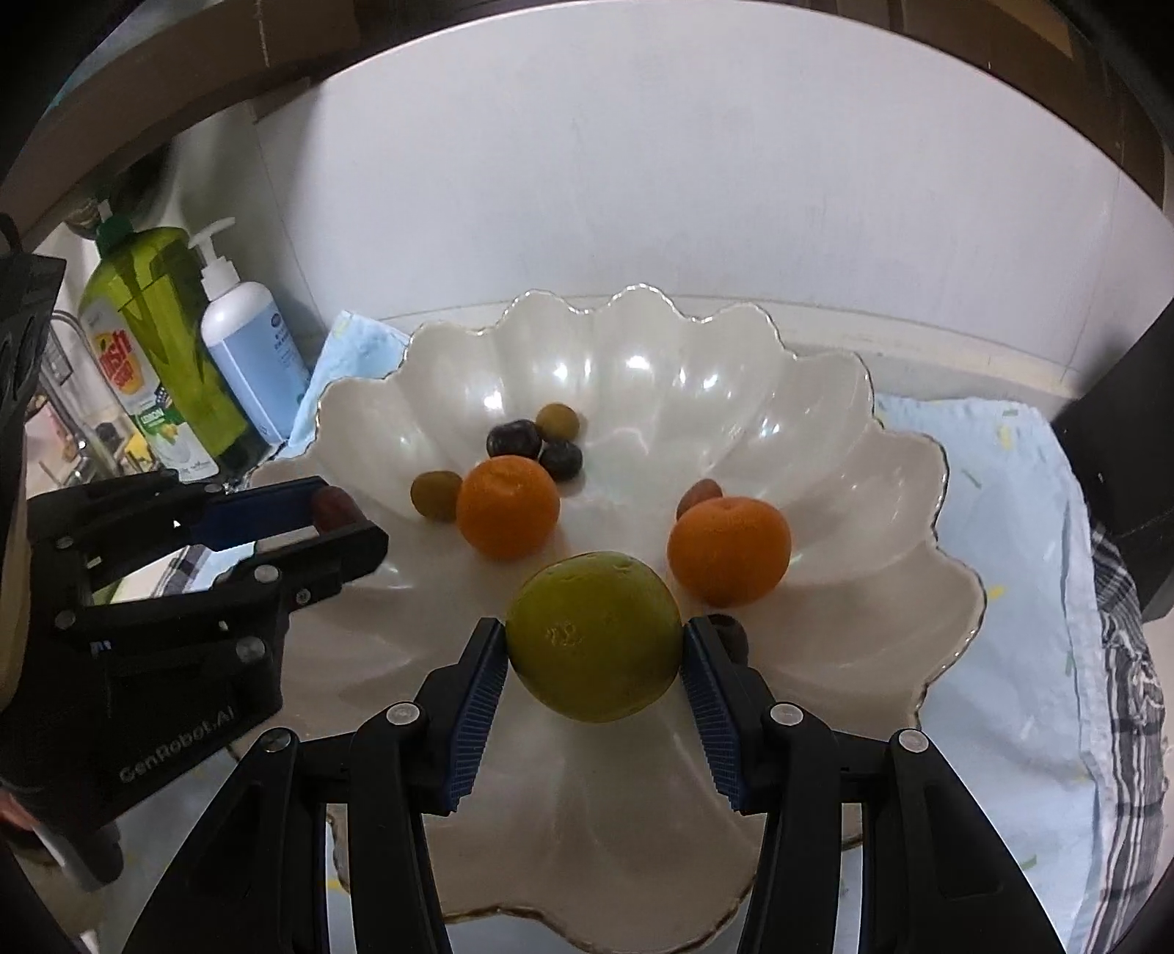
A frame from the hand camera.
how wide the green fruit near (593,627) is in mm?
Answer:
44 mm.
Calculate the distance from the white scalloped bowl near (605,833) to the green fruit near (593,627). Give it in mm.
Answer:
71 mm.
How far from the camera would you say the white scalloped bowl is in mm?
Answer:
111 mm.
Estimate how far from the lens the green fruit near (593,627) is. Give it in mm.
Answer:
103 mm.
